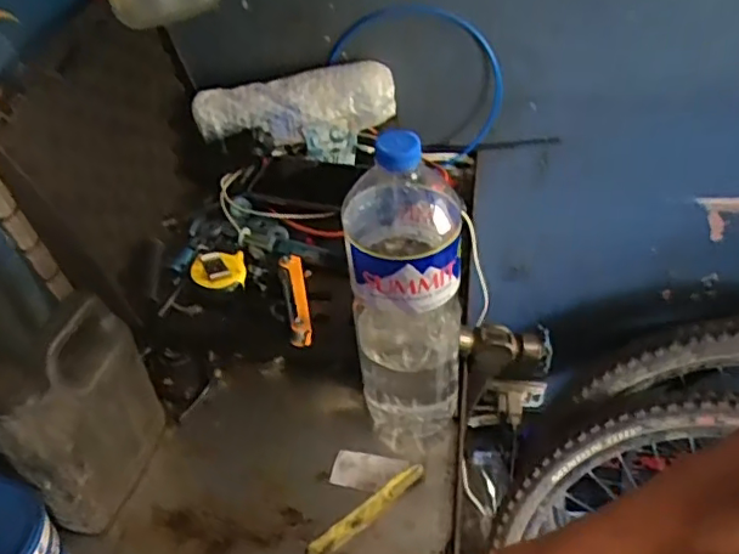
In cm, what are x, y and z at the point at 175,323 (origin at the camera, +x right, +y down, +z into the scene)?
(-20.2, 4.9, 70.3)

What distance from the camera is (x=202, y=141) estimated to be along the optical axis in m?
0.826

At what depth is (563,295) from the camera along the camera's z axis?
1129mm

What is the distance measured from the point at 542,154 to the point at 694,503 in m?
0.630

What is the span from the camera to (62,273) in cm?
60.8

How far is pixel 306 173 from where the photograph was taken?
84.9cm

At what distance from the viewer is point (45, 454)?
1.657 ft

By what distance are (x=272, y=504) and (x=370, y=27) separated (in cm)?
56.9

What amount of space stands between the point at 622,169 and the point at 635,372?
1.021 feet

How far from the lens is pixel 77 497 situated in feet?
1.792

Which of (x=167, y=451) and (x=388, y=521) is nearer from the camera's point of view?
(x=388, y=521)

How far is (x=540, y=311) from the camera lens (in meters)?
1.156

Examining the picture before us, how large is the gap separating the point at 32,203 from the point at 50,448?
218mm

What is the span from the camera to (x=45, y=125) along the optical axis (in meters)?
0.628

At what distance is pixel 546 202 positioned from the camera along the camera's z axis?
1.012 m

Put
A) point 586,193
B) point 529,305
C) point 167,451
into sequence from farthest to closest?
point 529,305 → point 586,193 → point 167,451

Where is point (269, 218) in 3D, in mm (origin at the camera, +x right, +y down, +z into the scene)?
(-116, -68, 780)

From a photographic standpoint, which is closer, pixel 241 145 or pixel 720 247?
pixel 241 145

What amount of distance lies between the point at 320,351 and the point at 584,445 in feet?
1.753

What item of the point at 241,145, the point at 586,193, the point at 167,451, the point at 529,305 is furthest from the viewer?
the point at 529,305

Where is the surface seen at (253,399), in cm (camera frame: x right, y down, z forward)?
(-11.9, 12.6, 69.5)

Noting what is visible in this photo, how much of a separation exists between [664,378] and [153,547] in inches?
30.50

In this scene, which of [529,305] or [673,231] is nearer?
[673,231]
